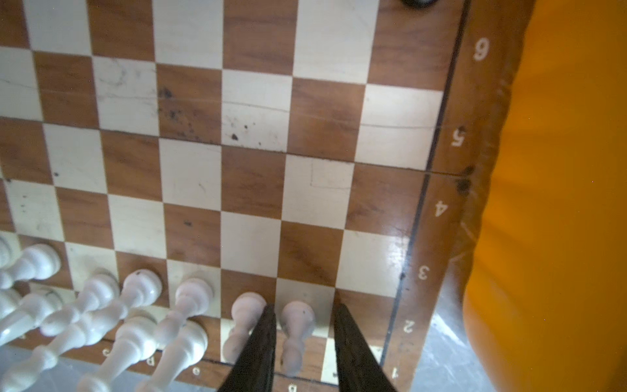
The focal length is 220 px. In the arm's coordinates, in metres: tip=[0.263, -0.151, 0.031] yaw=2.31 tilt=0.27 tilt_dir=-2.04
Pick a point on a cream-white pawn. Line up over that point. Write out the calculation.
Cream-white pawn: at (247, 309)
Going straight down, the gripper lands at: (304, 319)
Gap right in the image ≈ -0.024 m
Gap up in the image ≈ 0.004 m
Image right, in the arm's axes = (cos(yaw), sin(yaw)) = (cos(2.31), sin(2.31)) = (-0.674, 0.739)
Image up, in the arm's axes = (-sin(yaw), cos(yaw)) = (-0.739, -0.674)
Move = gap right × image right + gap up × image up = -0.024 × (-0.674, 0.739) + 0.004 × (-0.739, -0.674) = (0.013, -0.020) m
New position = tip + move = (0.263, -0.151) + (0.013, -0.020) = (0.276, -0.171) m
Distance to move = √(0.013² + (-0.020)²) = 0.024 m
Lined up before the move (within 0.02 m)? 0.024 ≥ 0.02, so no
